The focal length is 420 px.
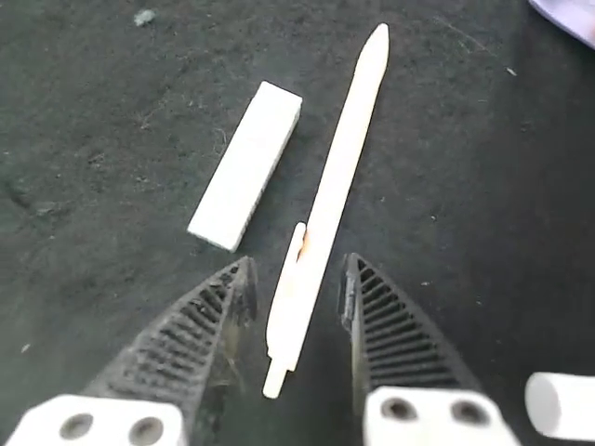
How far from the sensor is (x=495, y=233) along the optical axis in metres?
0.160

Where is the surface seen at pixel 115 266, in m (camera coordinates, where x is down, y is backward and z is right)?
(0.016, -0.155, -0.070)

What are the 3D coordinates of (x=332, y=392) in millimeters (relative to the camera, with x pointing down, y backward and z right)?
(60, -150, 9)

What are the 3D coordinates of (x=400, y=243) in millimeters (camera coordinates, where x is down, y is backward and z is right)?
(8, -158, 36)

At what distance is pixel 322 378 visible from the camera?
0.150 meters

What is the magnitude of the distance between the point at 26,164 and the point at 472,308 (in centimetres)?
17.6

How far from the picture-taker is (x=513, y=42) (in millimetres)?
174

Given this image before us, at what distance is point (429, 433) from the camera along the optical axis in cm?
7.3

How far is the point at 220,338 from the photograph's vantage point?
0.336 feet

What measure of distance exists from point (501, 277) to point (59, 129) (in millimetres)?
177

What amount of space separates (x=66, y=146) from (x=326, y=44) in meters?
0.110

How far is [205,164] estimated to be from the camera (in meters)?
0.161

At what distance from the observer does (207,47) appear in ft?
0.555

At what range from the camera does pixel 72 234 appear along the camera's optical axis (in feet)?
0.512

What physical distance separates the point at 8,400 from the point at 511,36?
0.773 ft

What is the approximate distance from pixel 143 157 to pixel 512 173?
0.143 meters

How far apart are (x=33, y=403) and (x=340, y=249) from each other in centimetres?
12.1

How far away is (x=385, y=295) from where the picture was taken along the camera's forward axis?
113mm
